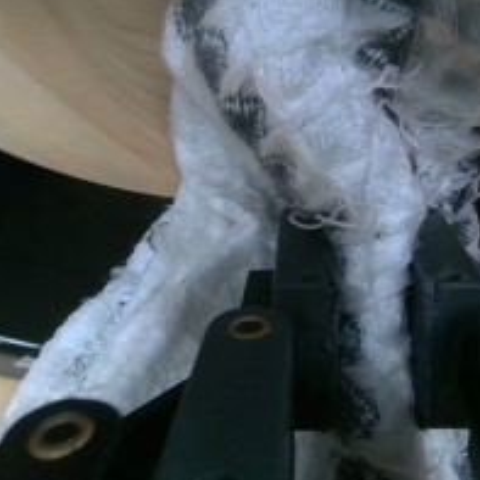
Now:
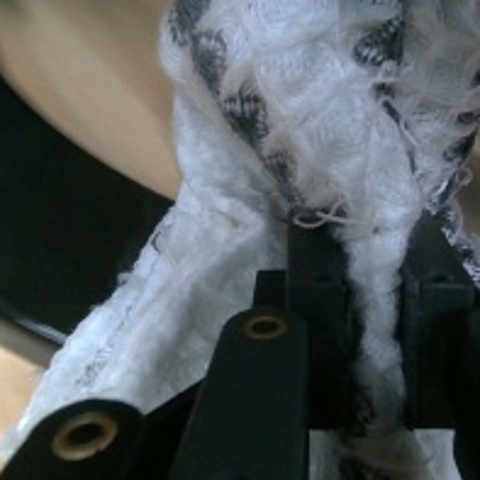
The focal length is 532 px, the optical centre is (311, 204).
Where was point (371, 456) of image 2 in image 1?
moved
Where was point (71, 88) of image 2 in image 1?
out of view
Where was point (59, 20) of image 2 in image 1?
out of view
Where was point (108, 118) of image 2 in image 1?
out of view
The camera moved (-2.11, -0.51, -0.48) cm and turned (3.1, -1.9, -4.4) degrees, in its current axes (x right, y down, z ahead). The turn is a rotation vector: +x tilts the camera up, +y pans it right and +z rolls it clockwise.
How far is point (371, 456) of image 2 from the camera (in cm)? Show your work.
Same point in image 1: it moved, so can't triangulate
Depth ≈ 7.8 cm
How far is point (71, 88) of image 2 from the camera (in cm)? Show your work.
Same point in image 1: out of view, so can't triangulate
Depth ≈ 13.7 cm
